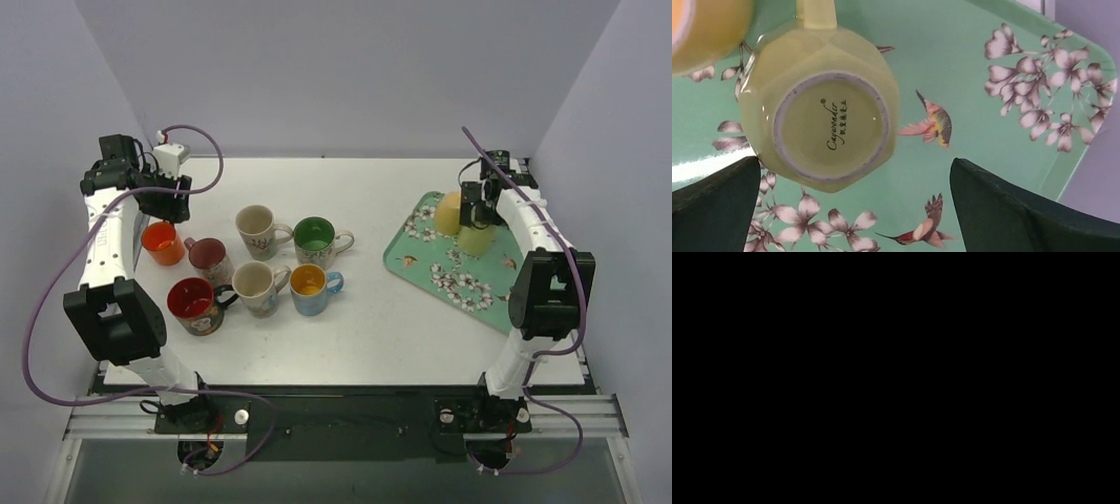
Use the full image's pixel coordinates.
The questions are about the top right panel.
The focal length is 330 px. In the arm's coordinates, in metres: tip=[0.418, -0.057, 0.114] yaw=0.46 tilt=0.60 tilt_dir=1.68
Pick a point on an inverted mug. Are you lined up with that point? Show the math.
Inverted mug: pixel (822, 118)
Spot straight below the gripper: (855, 163)
Offset right in the image ≈ -0.015 m
Offset up in the image ≈ 0.024 m
Image right, in the arm's axes = (cos(yaw), sin(yaw)) = (cos(0.46), sin(0.46)) = (0.896, 0.444)
Image up, in the arm's axes = (-sin(yaw), cos(yaw)) = (-0.444, 0.896)
Move = offset right × image right + offset up × image up = -0.015 × (0.896, 0.444) + 0.024 × (-0.444, 0.896) = (-0.024, 0.015) m
New position = tip + move = (0.418, -0.057) + (-0.024, 0.015) = (0.394, -0.042) m
Distance to move = √((-0.024)² + 0.015²) = 0.028 m
Lined up (within 0.02 m)? 0.028 ≥ 0.02, so no
